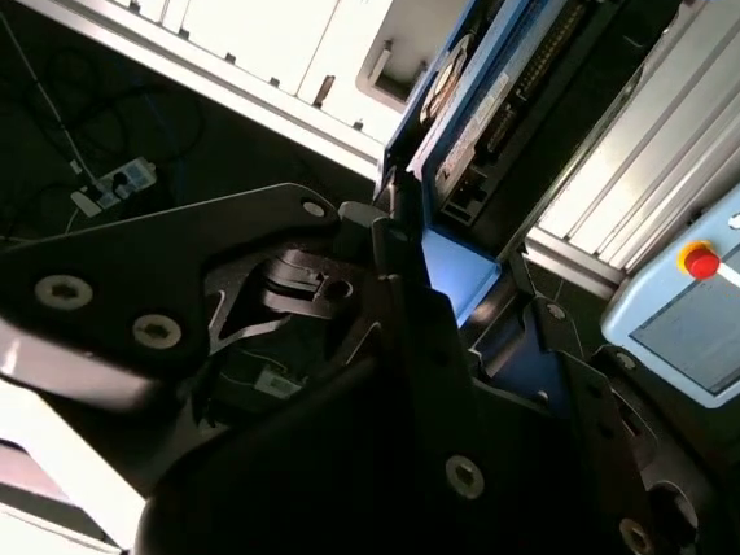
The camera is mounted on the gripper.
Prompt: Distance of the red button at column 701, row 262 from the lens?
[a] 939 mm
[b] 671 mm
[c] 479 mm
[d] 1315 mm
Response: c

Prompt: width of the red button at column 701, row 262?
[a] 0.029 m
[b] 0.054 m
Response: a

